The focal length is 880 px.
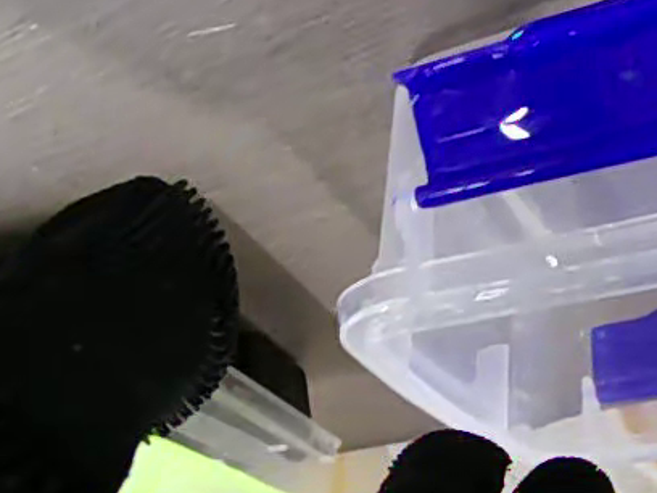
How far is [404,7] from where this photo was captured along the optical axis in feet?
0.606

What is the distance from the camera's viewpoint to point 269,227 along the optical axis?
0.916ft

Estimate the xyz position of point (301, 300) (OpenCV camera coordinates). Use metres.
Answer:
(-0.008, 0.020, 0.328)

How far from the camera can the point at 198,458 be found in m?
0.305

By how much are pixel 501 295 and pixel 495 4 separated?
0.063 metres

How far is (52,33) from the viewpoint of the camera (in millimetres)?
202

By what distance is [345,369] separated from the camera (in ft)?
1.283

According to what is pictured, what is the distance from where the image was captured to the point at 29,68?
8.47 inches

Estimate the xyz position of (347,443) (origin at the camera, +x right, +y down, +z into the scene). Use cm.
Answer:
(1.2, 10.8, 48.4)

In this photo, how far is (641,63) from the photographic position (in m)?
0.145

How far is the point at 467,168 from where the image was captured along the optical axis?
0.528 ft

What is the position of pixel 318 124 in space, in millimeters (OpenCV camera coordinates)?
(-1, -30, 226)

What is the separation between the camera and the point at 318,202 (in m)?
0.263
